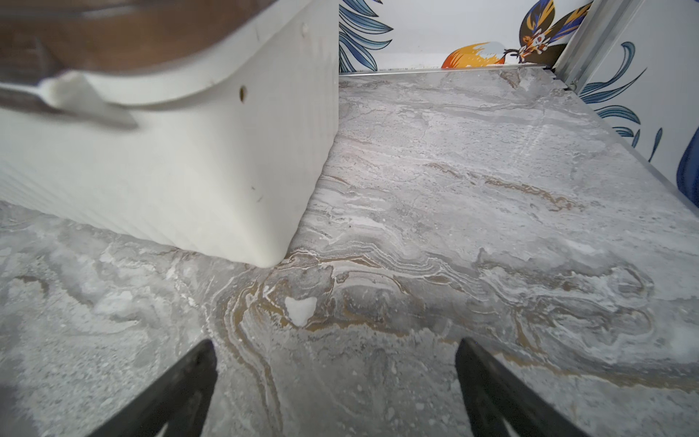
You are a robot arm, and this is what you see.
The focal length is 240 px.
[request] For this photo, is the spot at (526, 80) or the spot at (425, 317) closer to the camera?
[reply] The spot at (425, 317).
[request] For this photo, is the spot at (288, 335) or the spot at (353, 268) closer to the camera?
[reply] The spot at (288, 335).
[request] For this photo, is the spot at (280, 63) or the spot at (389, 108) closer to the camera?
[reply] The spot at (280, 63).
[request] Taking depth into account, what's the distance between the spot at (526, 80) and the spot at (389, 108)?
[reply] Roughly 20.2cm.
